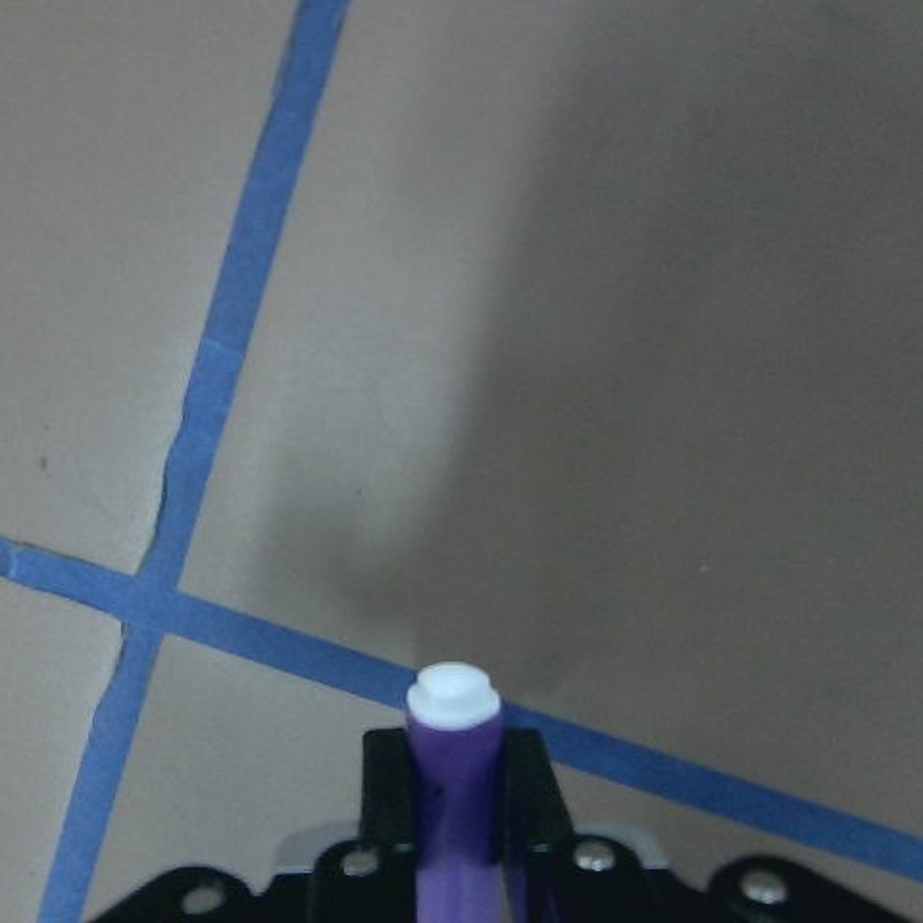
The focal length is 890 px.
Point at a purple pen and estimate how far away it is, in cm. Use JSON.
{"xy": [456, 731], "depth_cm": 14.1}
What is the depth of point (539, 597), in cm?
19.0
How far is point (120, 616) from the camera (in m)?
0.20
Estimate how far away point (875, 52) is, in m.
0.17
